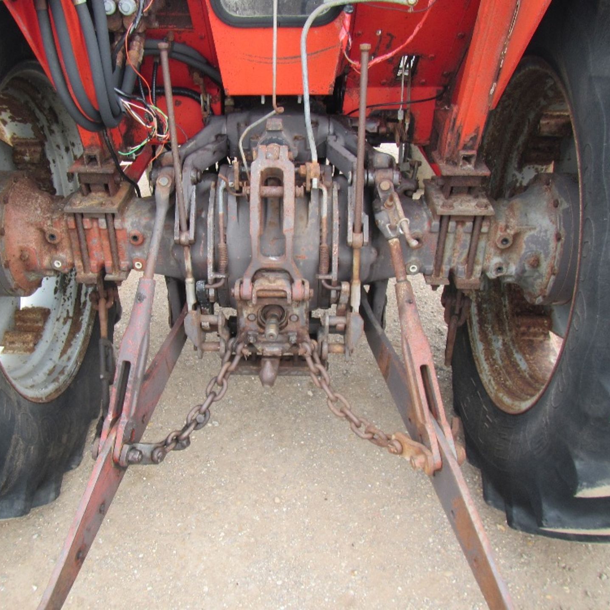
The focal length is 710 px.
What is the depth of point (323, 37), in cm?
159.8
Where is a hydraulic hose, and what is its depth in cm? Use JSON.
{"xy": [192, 64], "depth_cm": 179.0}
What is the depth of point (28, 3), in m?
1.52
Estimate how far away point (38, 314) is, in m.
2.16
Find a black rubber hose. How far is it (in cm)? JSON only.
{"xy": [59, 75], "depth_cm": 155.7}
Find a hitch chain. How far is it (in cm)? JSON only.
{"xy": [360, 422], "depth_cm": 151.1}
